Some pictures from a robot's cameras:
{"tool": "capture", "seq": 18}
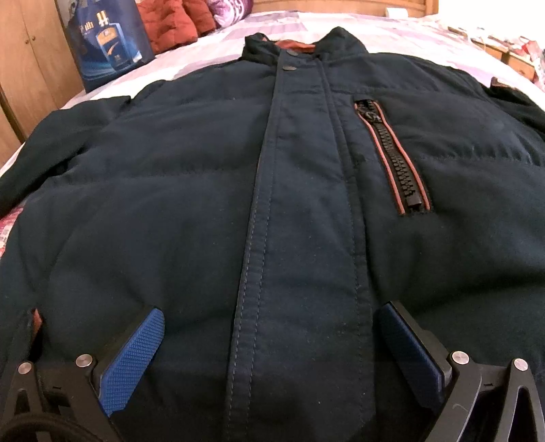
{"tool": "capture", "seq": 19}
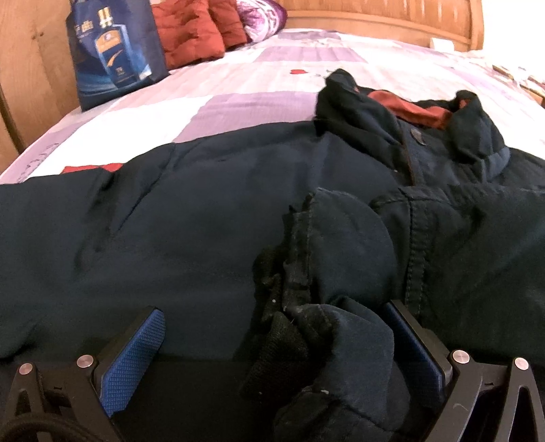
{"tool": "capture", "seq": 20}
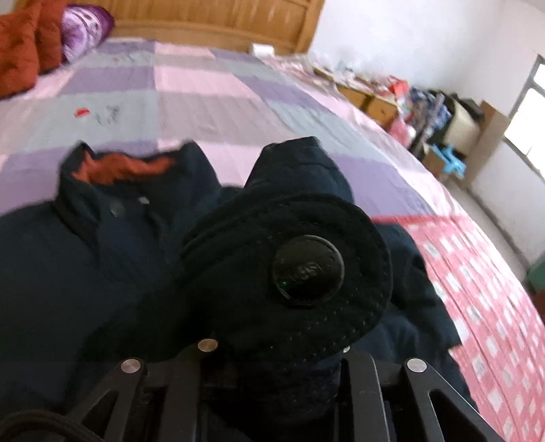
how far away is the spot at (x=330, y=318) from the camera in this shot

The spot at (x=330, y=318) is at a depth of 0.07 m.

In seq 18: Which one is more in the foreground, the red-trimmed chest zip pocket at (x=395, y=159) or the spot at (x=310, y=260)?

Of the red-trimmed chest zip pocket at (x=395, y=159) and the spot at (x=310, y=260), the lower depth value goes to the spot at (x=310, y=260).

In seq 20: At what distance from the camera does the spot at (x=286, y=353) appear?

The z-distance from the camera to the spot at (x=286, y=353) is 0.07 m.

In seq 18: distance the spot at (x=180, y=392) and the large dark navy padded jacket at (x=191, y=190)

The straight-line distance between the spot at (x=180, y=392) and the large dark navy padded jacket at (x=191, y=190) is 0.12 m.

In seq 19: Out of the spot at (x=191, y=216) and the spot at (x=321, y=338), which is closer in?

Between the spot at (x=191, y=216) and the spot at (x=321, y=338), the lens is nearest to the spot at (x=321, y=338).

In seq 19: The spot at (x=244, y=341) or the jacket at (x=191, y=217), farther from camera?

Between the spot at (x=244, y=341) and the jacket at (x=191, y=217), the one lying at greater depth is the jacket at (x=191, y=217).

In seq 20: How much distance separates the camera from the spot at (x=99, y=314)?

The depth of the spot at (x=99, y=314) is 0.10 m.

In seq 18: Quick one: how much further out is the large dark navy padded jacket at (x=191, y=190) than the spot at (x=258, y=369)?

The large dark navy padded jacket at (x=191, y=190) is farther from the camera than the spot at (x=258, y=369) by 0.06 m.

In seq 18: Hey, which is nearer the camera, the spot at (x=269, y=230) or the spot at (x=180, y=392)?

Checking the spot at (x=269, y=230) against the spot at (x=180, y=392), the one with less depth is the spot at (x=180, y=392).

